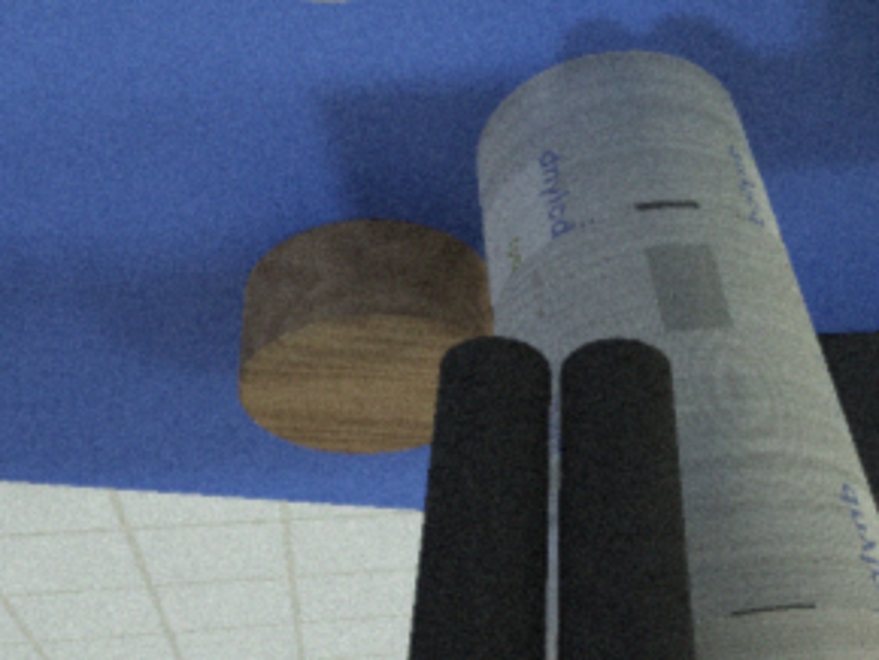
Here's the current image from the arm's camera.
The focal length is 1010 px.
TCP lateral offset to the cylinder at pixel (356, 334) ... left 33 millimetres
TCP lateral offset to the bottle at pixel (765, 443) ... right 24 millimetres
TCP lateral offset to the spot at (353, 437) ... left 39 millimetres
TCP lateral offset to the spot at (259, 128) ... left 47 millimetres
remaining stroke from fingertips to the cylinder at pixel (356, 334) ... 44 millimetres
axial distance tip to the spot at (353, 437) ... 46 millimetres
